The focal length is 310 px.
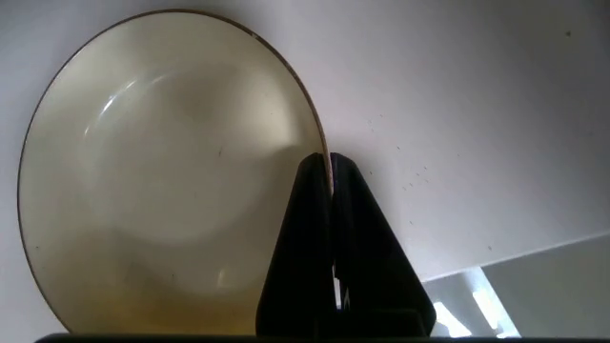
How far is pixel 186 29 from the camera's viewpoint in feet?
0.479

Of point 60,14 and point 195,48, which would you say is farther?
point 60,14

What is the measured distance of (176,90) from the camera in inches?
6.54

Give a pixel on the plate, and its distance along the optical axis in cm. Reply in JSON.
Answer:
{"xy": [163, 171], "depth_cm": 16.9}

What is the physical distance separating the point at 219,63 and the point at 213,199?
7.0 centimetres

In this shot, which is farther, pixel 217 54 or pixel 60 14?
pixel 60 14

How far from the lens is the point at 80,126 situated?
6.59 inches

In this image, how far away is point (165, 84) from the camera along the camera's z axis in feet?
0.546

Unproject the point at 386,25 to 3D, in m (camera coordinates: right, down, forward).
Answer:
(0.045, -0.078, 0.169)

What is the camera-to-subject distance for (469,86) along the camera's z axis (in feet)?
0.529

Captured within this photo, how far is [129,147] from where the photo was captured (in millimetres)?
169

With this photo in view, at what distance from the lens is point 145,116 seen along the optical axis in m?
0.169

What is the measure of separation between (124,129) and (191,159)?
40 mm

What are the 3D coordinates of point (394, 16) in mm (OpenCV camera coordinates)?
(49, -82, 168)

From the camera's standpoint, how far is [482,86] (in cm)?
16.0

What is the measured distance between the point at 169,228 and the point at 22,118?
4.99 inches
